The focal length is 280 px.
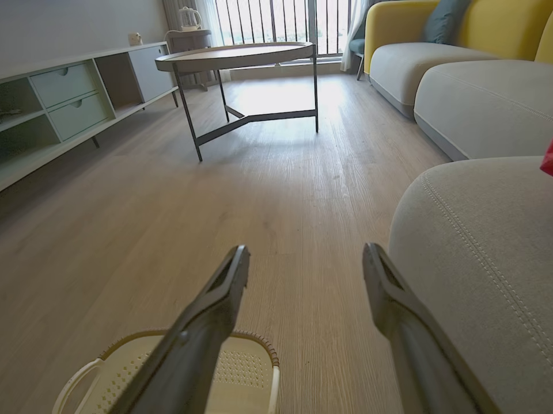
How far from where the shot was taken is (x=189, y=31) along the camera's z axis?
2797mm

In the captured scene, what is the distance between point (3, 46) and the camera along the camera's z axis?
1468 millimetres

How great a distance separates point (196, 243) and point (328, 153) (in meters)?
0.788

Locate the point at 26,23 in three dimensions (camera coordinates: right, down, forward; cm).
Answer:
(-136.1, -99.8, 158.4)

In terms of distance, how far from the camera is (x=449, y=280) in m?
0.322

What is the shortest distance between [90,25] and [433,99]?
7.567 feet

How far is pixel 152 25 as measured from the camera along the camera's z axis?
2803 mm

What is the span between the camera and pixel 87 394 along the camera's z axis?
0.437 m

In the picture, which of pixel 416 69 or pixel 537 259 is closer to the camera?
pixel 537 259

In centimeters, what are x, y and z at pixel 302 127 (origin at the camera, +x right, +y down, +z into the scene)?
(16.3, -49.2, 175.3)

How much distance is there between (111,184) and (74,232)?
0.356m

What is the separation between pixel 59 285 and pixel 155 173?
69.3 cm

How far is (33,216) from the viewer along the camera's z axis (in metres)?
1.257

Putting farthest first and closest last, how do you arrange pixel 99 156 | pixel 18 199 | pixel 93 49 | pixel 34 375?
pixel 93 49 → pixel 99 156 → pixel 18 199 → pixel 34 375

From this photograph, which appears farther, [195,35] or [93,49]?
[195,35]

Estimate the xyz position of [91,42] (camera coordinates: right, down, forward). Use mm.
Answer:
(-1287, -1152, 2046)

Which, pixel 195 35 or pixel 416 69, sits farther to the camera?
pixel 195 35

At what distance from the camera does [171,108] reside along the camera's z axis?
2537 millimetres

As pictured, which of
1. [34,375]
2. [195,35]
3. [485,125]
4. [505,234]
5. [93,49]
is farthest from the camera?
[195,35]

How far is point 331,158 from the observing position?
4.419 ft

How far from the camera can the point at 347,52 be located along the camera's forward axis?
312.8cm

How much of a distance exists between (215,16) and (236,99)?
53.20 inches

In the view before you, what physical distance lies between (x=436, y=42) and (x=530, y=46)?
2.666 feet
